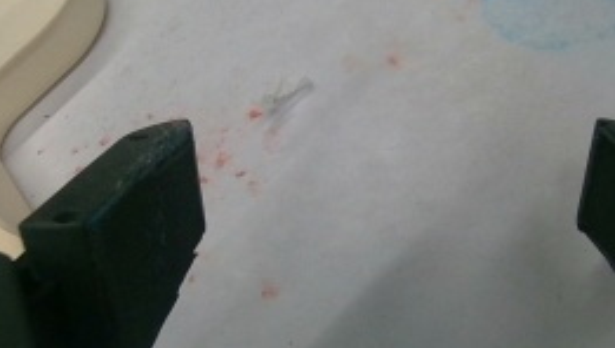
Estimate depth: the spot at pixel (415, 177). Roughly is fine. About 13 cm
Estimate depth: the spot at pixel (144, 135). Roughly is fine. About 9 cm
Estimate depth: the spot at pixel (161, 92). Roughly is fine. About 18 cm
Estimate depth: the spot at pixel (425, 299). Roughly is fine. About 11 cm
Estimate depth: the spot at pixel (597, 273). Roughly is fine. About 10 cm
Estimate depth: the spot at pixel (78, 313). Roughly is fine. About 6 cm
